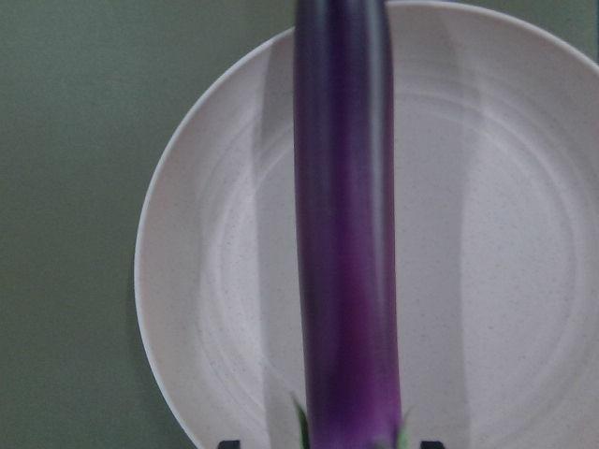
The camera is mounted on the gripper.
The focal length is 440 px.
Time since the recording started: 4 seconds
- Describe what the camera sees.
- A long, shiny purple eggplant stretches down the middle of the view, above a pale round plate. The plate sits on a plain dark greenish-grey surface. Small green tips and dark gripper parts show at the bottom edge.
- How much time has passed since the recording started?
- 4 seconds have passed since the recording started.
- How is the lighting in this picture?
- Rather dim, with soft shadows
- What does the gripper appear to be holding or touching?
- A long purple eggplant
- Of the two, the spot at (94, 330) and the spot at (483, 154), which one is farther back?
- The spot at (94, 330).
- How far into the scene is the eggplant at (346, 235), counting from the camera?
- 17.2 centimetres.
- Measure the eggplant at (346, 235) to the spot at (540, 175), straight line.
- 9.6 centimetres.
